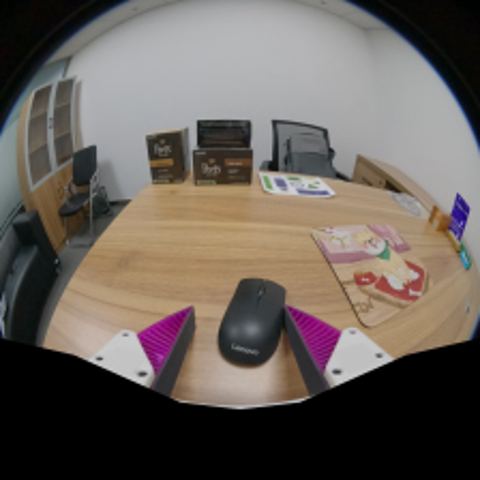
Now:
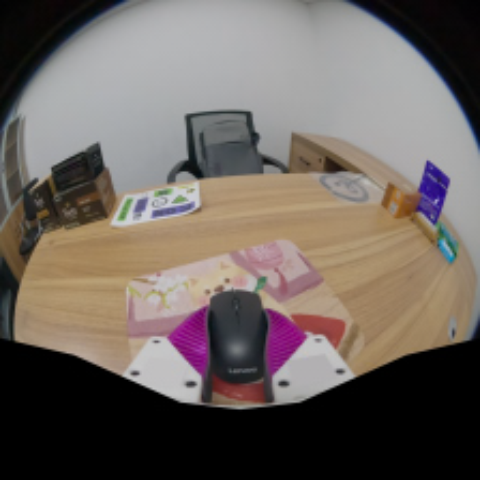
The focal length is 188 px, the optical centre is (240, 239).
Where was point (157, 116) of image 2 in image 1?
[237, 115]
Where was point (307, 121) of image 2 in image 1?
[367, 145]
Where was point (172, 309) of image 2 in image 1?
[351, 248]
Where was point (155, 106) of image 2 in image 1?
[236, 104]
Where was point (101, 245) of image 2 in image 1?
[261, 202]
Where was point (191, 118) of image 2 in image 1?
[277, 124]
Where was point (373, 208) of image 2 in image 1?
[424, 221]
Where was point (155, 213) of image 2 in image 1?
[299, 191]
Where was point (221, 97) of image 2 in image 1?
[298, 110]
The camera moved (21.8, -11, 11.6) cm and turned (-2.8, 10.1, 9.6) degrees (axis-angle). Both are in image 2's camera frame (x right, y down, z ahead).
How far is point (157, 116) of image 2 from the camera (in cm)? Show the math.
Match in image 1: (237, 115)
Lens distortion: too large to triangulate
Depth ≈ 110.7 cm
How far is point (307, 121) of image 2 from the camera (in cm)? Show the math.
Match in image 1: (367, 145)
Lens distortion: too large to triangulate
Depth ≈ 134.8 cm
